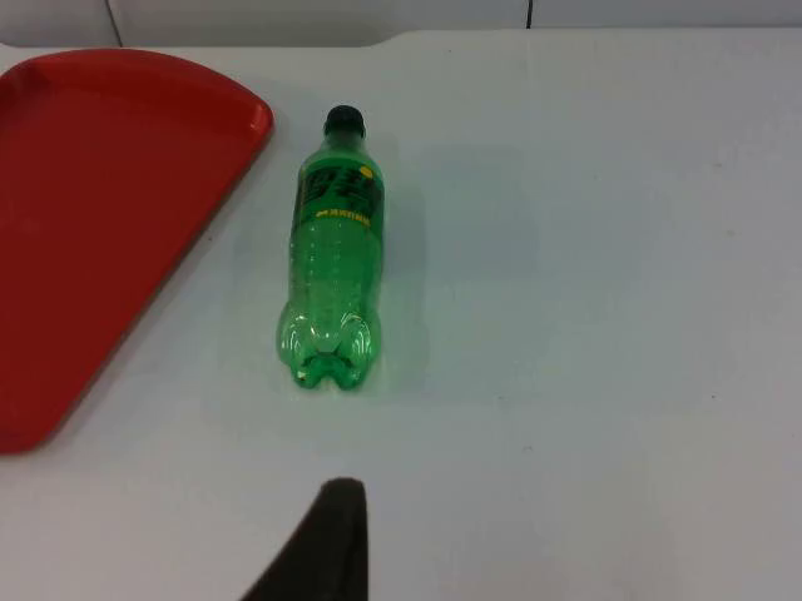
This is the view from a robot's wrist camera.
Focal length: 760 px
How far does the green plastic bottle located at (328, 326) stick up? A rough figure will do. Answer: ~0.06 metres
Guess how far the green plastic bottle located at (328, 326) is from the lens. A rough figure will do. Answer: ~0.44 metres
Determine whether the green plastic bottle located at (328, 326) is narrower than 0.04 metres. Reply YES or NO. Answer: NO
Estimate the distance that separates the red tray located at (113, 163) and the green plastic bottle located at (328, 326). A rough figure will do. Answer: ~0.28 metres
